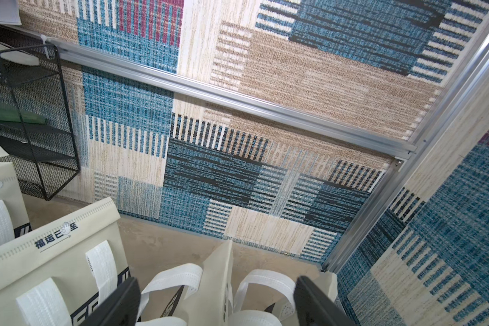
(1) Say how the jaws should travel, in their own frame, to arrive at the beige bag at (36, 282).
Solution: left: 19.4 cm, then down: 10.2 cm, then forward: 8.1 cm
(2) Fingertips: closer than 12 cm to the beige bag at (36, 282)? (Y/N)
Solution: N
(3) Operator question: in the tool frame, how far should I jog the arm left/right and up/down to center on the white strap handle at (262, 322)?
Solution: right: 4.5 cm, then down: 12.6 cm
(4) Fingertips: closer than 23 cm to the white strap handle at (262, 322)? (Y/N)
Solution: Y
